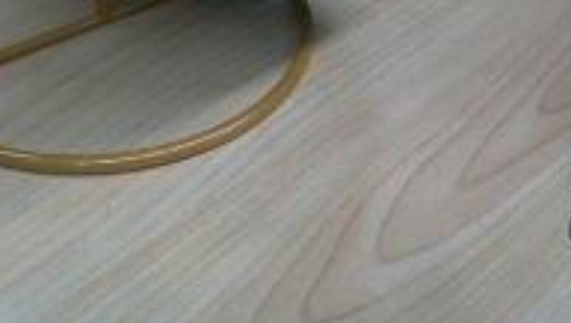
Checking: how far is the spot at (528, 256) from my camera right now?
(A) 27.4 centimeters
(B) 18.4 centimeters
(B) 18.4 centimeters
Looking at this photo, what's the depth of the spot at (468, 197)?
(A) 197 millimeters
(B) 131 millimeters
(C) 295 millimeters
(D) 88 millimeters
(A) 197 millimeters
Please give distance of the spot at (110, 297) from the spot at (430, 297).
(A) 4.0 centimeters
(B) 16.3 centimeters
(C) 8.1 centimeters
(C) 8.1 centimeters
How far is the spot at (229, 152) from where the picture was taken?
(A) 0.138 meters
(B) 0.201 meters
(B) 0.201 meters
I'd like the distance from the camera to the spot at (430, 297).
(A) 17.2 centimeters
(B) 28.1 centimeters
(A) 17.2 centimeters
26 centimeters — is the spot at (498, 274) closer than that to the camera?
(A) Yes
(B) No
(A) Yes
